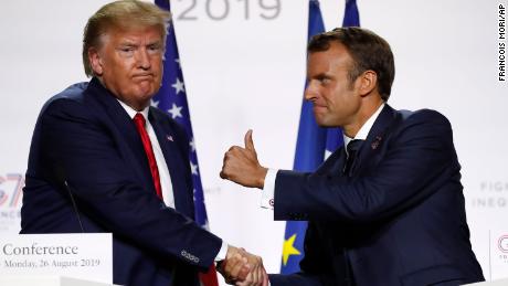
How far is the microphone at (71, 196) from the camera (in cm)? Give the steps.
Edges: (58, 166), (84, 232)
Physical span across the line of sight ~ 23.5 cm
Apparent span = sqrt((84 - 58)**2 + (232 - 166)**2) = 71 px
Focal length ~ 1740 px
Distance = focal length * physical span / apparent span = 1740 * 23.5 / 71 = 575.9 cm
